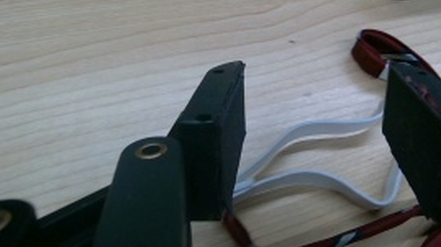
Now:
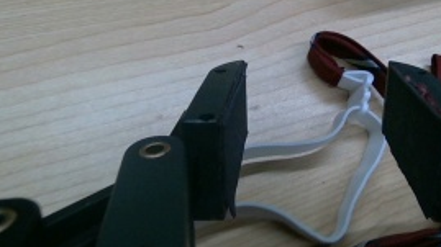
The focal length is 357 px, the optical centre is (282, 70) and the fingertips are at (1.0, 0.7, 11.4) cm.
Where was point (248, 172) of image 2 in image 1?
[303, 148]
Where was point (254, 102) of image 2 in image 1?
[307, 89]
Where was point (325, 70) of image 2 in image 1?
[370, 62]
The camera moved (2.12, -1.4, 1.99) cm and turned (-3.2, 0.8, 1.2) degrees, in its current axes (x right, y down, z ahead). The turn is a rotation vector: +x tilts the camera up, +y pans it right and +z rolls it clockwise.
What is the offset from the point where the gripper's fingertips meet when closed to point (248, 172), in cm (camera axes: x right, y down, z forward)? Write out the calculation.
Match in image 1: (303, 148)
Lens distortion: small
With the camera's turn undone = (303, 148) rotated by (3.2, -0.8, -1.2) degrees = (299, 127)
Parallax in x = 299 - 248 = 51 px
Pixels from centre = 299 - 282 = 17 px
Depth = (focal length × move right - pixels from centre × move ahead) / parallax = (357 × 2.12 - 17 × 1.99) / 51 = (756.84 - 33.83) / 51 = 723.01 / 51 = 14.2 cm
Right of the camera = (x - centre x) × depth / focal length = (248 - 282) × 14.2 / 357 = -1.4 cm
Down from the camera = (y - centre y) × depth / focal length = (172 - 70) × 14.2 / 357 = 4.1 cm
Offset = (right, down, depth) - fingertips = (-1.4, 4.1, 14.2) - (1.0, 0.7, 11.4) = (-2.4, 3.4, 2.8) cm
Would the fingertips close on that exact spot? no
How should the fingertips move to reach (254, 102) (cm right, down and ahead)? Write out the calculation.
Match in image 1: (307, 89)
Lens distortion: small
With the camera's turn undone = (307, 89) rotated by (3.2, -0.8, -1.2) degrees = (302, 69)
Parallax in x = 302 - 254 = 48 px
Pixels from centre = 302 - 282 = 20 px
Depth = (focal length × move right - pixels from centre × move ahead) / parallax = (357 × 2.12 - 20 × 1.99) / 48 = (756.84 - 39.8) / 48 = 717.04 / 48 = 14.9 cm
Right of the camera = (x - centre x) × depth / focal length = (254 - 282) × 14.9 / 357 = -1.2 cm
Down from the camera = (y - centre y) × depth / focal length = (102 - 70) × 14.9 / 357 = 1.3 cm
Offset = (right, down, depth) - fingertips = (-1.2, 1.3, 14.9) - (1.0, 0.7, 11.4) = (-2.2, 0.6, 3.5) cm
Would the fingertips close on that exact spot? no
